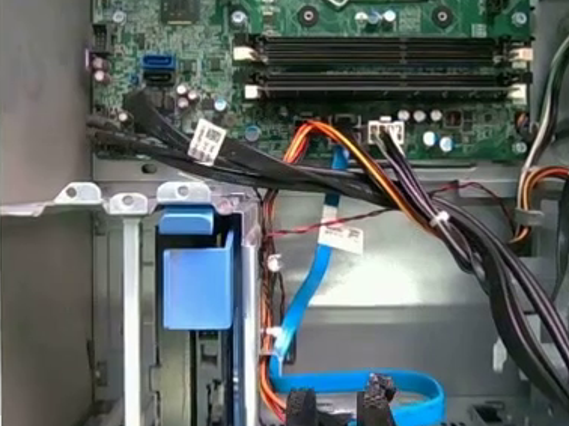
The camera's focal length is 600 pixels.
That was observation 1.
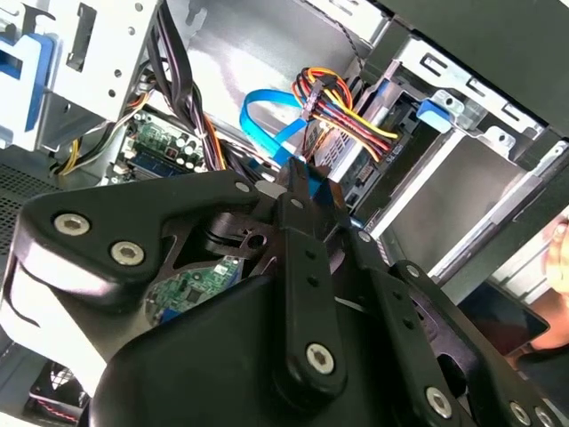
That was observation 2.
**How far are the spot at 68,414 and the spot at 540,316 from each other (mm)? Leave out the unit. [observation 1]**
226

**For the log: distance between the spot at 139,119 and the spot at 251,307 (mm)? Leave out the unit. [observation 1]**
122

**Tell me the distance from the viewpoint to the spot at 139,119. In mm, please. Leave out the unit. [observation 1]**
282

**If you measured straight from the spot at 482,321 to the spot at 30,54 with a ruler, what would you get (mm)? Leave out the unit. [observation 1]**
279

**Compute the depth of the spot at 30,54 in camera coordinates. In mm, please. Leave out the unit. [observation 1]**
254

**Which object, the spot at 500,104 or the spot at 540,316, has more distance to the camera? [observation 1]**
spot at 500,104

